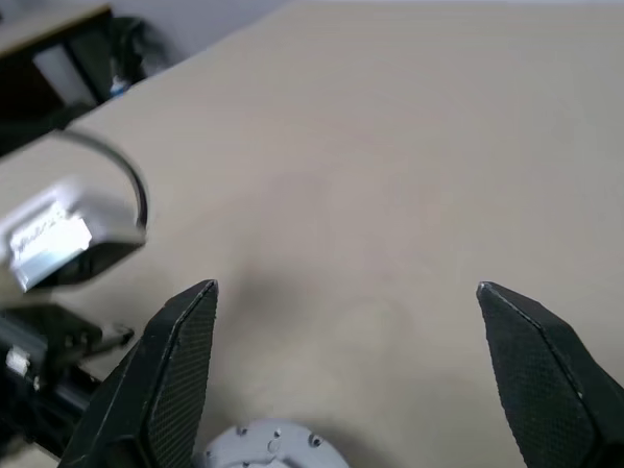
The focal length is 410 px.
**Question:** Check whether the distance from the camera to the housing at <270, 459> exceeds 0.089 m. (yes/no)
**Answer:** Yes.

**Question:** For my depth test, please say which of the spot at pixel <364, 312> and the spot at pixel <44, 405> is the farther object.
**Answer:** The spot at pixel <364, 312>.

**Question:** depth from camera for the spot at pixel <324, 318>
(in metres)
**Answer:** 0.230 m.

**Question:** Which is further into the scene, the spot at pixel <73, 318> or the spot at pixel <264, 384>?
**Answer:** The spot at pixel <264, 384>.

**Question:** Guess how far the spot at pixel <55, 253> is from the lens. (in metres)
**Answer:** 0.153 m.

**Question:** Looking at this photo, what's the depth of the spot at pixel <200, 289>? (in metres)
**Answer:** 0.097 m.

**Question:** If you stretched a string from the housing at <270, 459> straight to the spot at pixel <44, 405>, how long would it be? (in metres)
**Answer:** 0.087 m.

